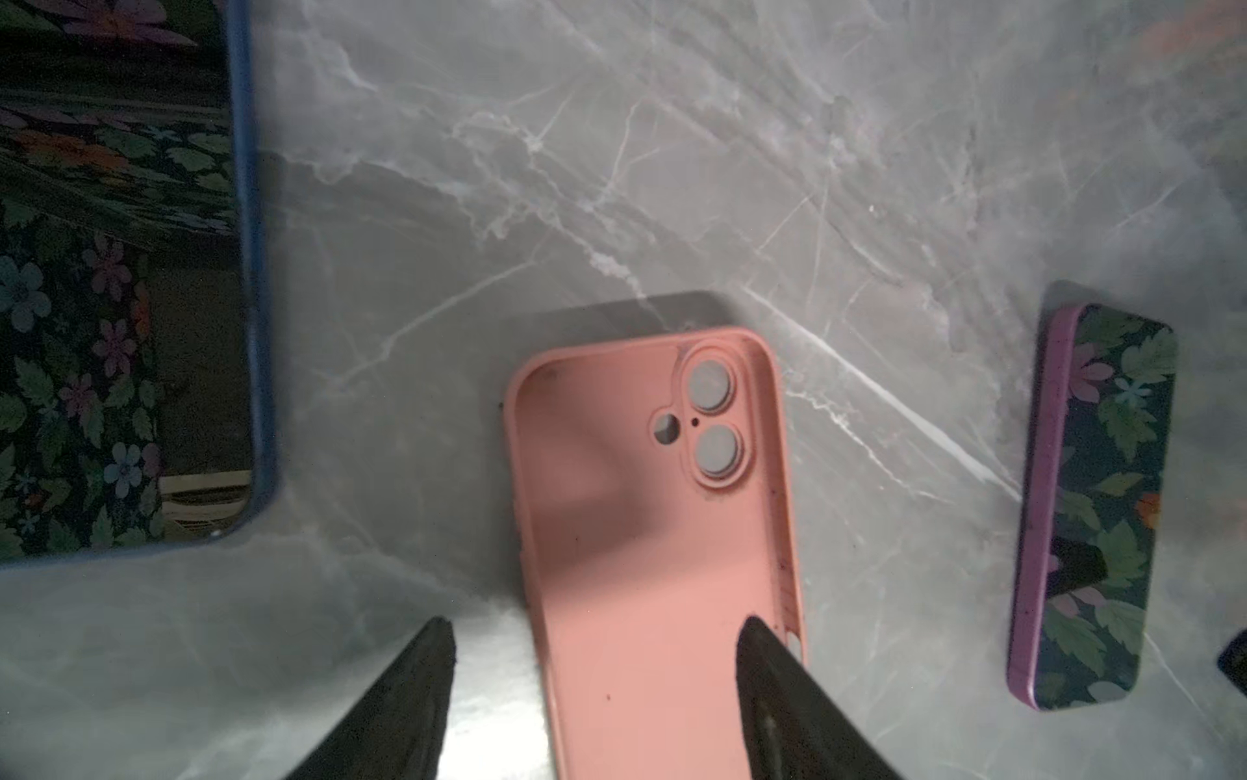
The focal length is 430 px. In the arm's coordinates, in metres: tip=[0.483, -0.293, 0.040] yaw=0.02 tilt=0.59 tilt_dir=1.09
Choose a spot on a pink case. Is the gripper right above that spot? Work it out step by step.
Pink case: at (648, 540)
Where the gripper would land: (578, 620)
Error right in the picture ≈ 0.018 m
Error up in the picture ≈ 0.018 m
Picture right, in the arm's axes = (cos(yaw), sin(yaw)) = (cos(0.02), sin(0.02)) = (1.000, 0.020)
Picture up, in the arm's axes = (-sin(yaw), cos(yaw)) = (-0.020, 1.000)
Move = error right × picture right + error up × picture up = 0.018 × (1.000, 0.020) + 0.018 × (-0.020, 1.000) = (0.018, 0.018) m
Target = tip + move = (0.483, -0.293) + (0.018, 0.018) = (0.501, -0.275) m
Length of the move = √(0.018² + 0.018²) = 0.025 m
Lined up (within 0.02 m)? 0.025 ≥ 0.02, so no
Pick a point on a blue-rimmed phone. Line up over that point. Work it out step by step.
Blue-rimmed phone: at (122, 283)
Where the gripper would land: (578, 620)
Error right in the picture ≈ -0.087 m
Error up in the picture ≈ 0.070 m
Picture right, in the arm's axes = (cos(yaw), sin(yaw)) = (cos(0.02), sin(0.02)) = (1.000, 0.020)
Picture up, in the arm's axes = (-sin(yaw), cos(yaw)) = (-0.020, 1.000)
Move = error right × picture right + error up × picture up = -0.087 × (1.000, 0.020) + 0.070 × (-0.020, 1.000) = (-0.088, 0.068) m
Target = tip + move = (0.483, -0.293) + (-0.088, 0.068) = (0.395, -0.225) m
Length of the move = √((-0.088)² + 0.068²) = 0.111 m
Lined up to begin with (within 0.02 m)? 0.111 ≥ 0.02, so no
